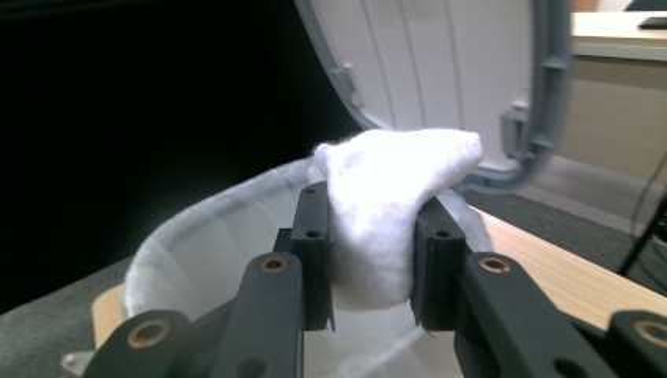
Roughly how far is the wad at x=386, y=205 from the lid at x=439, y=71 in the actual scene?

Roughly 0.147m.

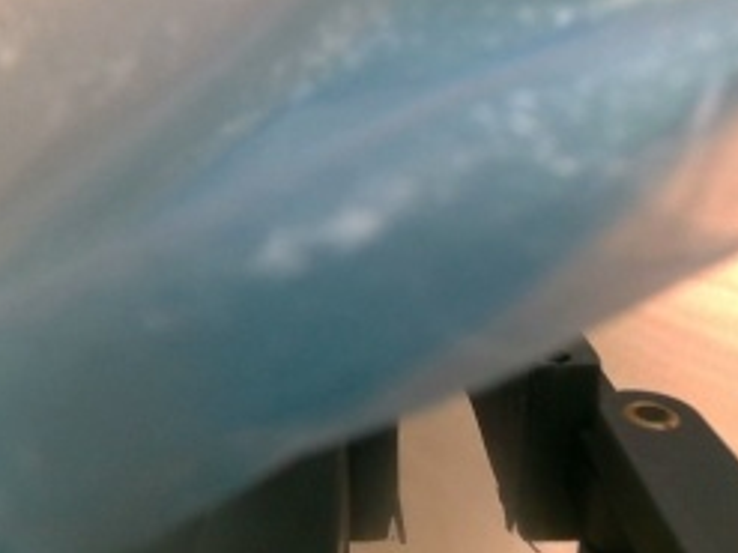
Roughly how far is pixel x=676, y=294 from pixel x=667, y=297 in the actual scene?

Roughly 0.003m.

